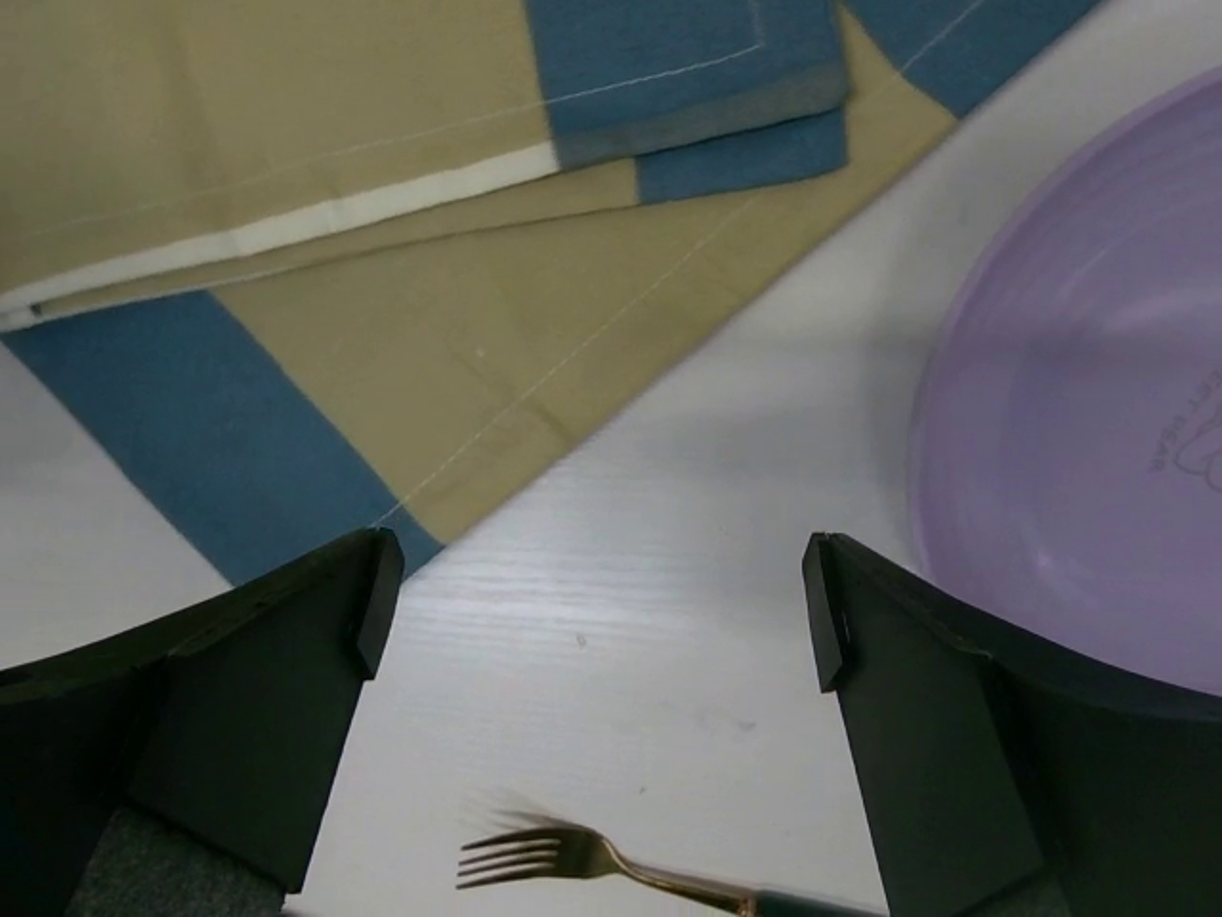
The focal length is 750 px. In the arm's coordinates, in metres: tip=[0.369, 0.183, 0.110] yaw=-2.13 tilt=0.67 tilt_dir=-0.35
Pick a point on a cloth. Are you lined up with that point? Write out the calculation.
Cloth: pixel (392, 386)
Going straight down, the gripper lands at: (659, 452)
Error right in the image ≈ -0.086 m
Error up in the image ≈ 0.019 m
Image right, in the arm's axes = (cos(yaw), sin(yaw)) = (cos(-2.13), sin(-2.13)) = (-0.531, -0.848)
Image up, in the arm's axes = (-sin(yaw), cos(yaw)) = (0.848, -0.531)
Move = error right · image right + error up · image up = -0.086 · (-0.531, -0.848) + 0.019 · (0.848, -0.531) = (0.062, 0.063) m
Target = tip + move = (0.369, 0.183) + (0.062, 0.063) = (0.431, 0.246) m
Distance to move = √(0.062² + 0.063²) = 0.088 m
Lined up (within 0.02 m)? 0.088 ≥ 0.02, so no
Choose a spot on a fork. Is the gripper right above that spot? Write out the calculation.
Fork: pixel (554, 851)
Going straight down, the gripper lands at: (659, 452)
Error right in the image ≈ -0.038 m
Error up in the image ≈ -0.156 m
Image right, in the arm's axes = (cos(yaw), sin(yaw)) = (cos(-2.13), sin(-2.13)) = (-0.531, -0.848)
Image up, in the arm's axes = (-sin(yaw), cos(yaw)) = (0.848, -0.531)
Move = error right · image right + error up · image up = -0.038 · (-0.531, -0.848) + (-0.156) · (0.848, -0.531) = (-0.112, 0.115) m
Target = tip + move = (0.369, 0.183) + (-0.112, 0.115) = (0.257, 0.298) m
Distance to move = √((-0.112)² + 0.115²) = 0.161 m
Lined up (within 0.02 m)? 0.161 ≥ 0.02, so no
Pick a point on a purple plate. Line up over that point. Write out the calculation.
Purple plate: pixel (1066, 469)
Going straight down, the gripper lands at: (659, 452)
Error right in the image ≈ 0.121 m
Error up in the image ≈ -0.001 m
Image right, in the arm's axes = (cos(yaw), sin(yaw)) = (cos(-2.13), sin(-2.13)) = (-0.531, -0.848)
Image up, in the arm's axes = (-sin(yaw), cos(yaw)) = (0.848, -0.531)
Move = error right · image right + error up · image up = 0.121 · (-0.531, -0.848) + (-0.001) · (0.848, -0.531) = (-0.065, -0.102) m
Target = tip + move = (0.369, 0.183) + (-0.065, -0.102) = (0.304, 0.081) m
Distance to move = √((-0.065)² + (-0.102)²) = 0.121 m
Lined up to begin with (within 0.02 m)? 0.121 ≥ 0.02, so no
